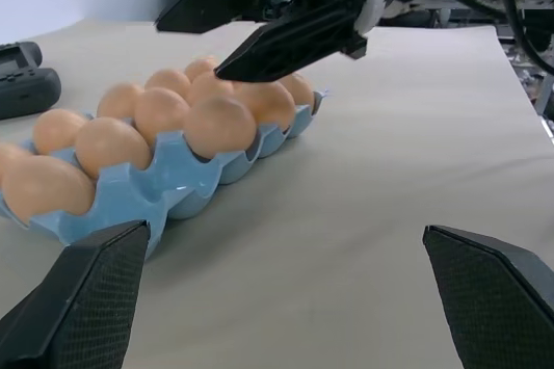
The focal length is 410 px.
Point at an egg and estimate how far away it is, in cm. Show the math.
Location: (43, 183)
Opposite edges: (42, 156), (51, 211)
Size in the image = sqrt((51 - 42)^2 + (211 - 156)^2) = 56 px
Physical size: about 3.1 cm
Depth = focal length * physical size / size in the image = 410 * 3.1 / 56 = 22.7 cm
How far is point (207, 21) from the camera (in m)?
0.28
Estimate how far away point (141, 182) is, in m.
0.23
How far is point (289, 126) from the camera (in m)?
0.28
